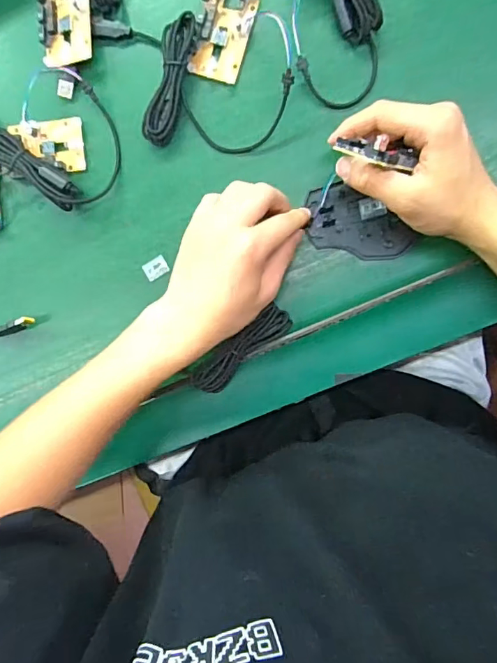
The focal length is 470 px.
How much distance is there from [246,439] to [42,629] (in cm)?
28.8

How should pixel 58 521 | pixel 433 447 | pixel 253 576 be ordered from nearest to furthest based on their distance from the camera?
pixel 253 576 → pixel 58 521 → pixel 433 447

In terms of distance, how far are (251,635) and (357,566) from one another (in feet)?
0.23

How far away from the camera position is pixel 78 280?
1.437ft

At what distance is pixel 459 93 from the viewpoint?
403 mm

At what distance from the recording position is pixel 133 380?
1.127 ft

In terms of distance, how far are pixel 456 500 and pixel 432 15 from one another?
1.277 feet

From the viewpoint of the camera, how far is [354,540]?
0.28 metres

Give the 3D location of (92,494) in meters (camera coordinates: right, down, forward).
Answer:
(-0.300, 0.318, 0.874)

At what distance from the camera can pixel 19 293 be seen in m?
0.44

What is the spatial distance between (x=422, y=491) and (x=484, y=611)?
0.330 feet

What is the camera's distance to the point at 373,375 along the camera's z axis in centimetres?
50.4

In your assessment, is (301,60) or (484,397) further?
(484,397)

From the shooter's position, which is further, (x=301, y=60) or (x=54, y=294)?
(x=54, y=294)

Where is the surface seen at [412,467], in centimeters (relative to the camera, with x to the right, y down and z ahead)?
(12.1, 10.2, 33.8)

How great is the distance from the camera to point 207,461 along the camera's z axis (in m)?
0.54

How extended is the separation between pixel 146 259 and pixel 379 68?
0.26m

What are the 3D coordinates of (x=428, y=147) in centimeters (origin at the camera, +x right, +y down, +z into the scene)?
(12.6, -12.6, 33.3)

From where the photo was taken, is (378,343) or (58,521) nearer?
(58,521)

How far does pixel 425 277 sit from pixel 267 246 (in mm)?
150

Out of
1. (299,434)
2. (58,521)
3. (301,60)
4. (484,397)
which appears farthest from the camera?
(484,397)

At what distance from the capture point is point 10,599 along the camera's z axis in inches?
10.28

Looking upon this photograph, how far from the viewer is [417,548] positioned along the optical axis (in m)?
0.26
